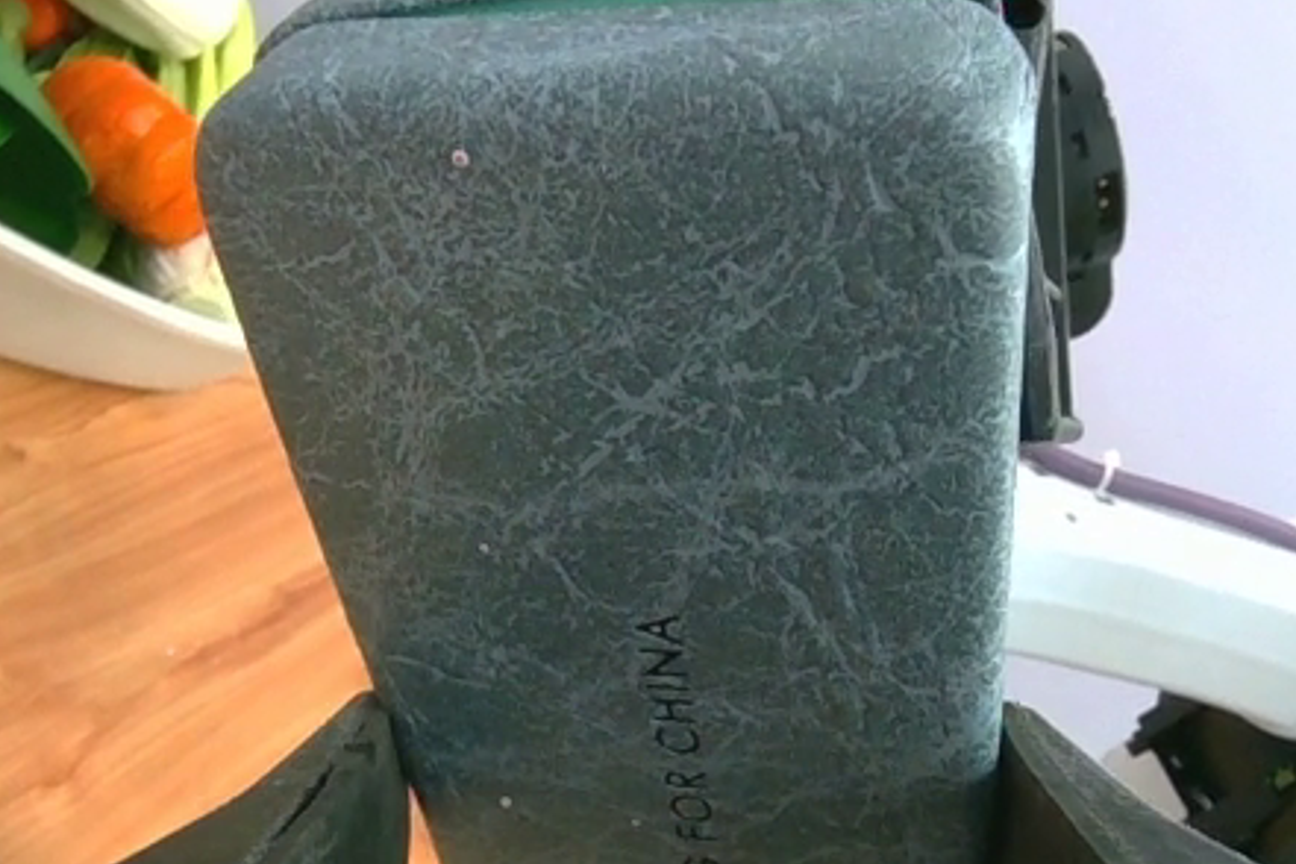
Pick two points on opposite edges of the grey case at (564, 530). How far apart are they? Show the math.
Actual size ≈ 6.0 cm
Edges: (317, 522), (1007, 547)
Size in the image = sqrt((1007 - 317)^2 + (547 - 522)^2) = 690 px
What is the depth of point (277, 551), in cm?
65.9
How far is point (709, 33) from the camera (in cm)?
8.8
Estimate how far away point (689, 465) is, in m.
0.104
